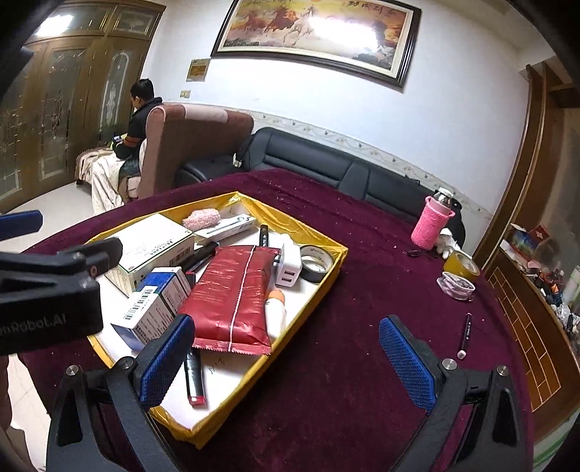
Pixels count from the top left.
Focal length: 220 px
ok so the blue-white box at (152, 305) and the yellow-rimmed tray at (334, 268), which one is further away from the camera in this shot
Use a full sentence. Between the blue-white box at (152, 305) and the yellow-rimmed tray at (334, 268), the object deeper in the scene is the yellow-rimmed tray.
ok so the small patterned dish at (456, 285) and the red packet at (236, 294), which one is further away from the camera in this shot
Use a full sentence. Between the small patterned dish at (456, 285) and the red packet at (236, 294), the object deeper in the scene is the small patterned dish.
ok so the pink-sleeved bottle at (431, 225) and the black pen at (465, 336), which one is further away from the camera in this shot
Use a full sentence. Between the pink-sleeved bottle at (431, 225) and the black pen at (465, 336), the object deeper in the scene is the pink-sleeved bottle.
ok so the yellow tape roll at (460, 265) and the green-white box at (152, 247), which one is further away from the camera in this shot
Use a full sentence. Between the yellow tape roll at (460, 265) and the green-white box at (152, 247), the object deeper in the scene is the yellow tape roll.
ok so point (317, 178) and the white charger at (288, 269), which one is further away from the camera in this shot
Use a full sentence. Between point (317, 178) and the white charger at (288, 269), the object deeper in the scene is point (317, 178).
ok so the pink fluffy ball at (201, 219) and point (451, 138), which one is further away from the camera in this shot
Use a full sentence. Between the pink fluffy ball at (201, 219) and point (451, 138), the object deeper in the scene is point (451, 138).
